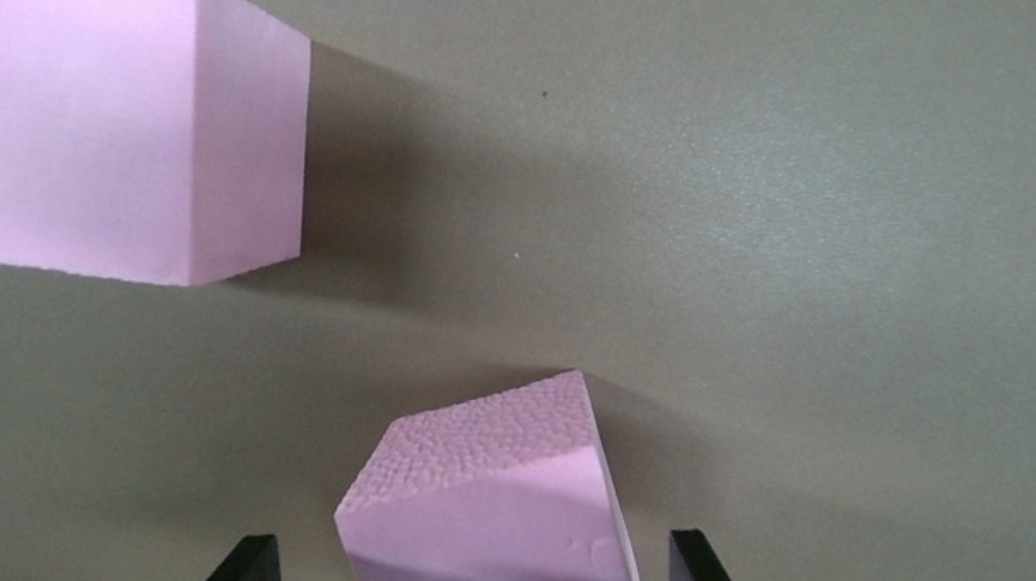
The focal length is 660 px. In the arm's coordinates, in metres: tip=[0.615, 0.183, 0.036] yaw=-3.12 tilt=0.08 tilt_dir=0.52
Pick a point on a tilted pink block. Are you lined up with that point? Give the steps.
Tilted pink block: pixel (491, 573)
Where the gripper would land: (476, 540)
Offset right in the picture ≈ 0.006 m
Offset up in the picture ≈ 0.005 m (as if seen from straight overhead; perspective puts the point's pixel below the landing spot)
Picture right, in the arm's axes = (cos(yaw), sin(yaw)) = (cos(-3.12), sin(-3.12)) = (-1.000, -0.022)
Picture up, in the arm's axes = (-sin(yaw), cos(yaw)) = (0.022, -1.000)
Move = offset right × picture right + offset up × picture up = 0.006 × (-1.000, -0.022) + 0.005 × (0.022, -1.000) = (-0.006, -0.005) m
Goal = tip + move = (0.615, 0.183) + (-0.006, -0.005) = (0.609, 0.178) m
Distance to move = √((-0.006)² + (-0.005)²) = 0.008 m
Lined up (within 0.02 m)? 0.008 < 0.02, so yes
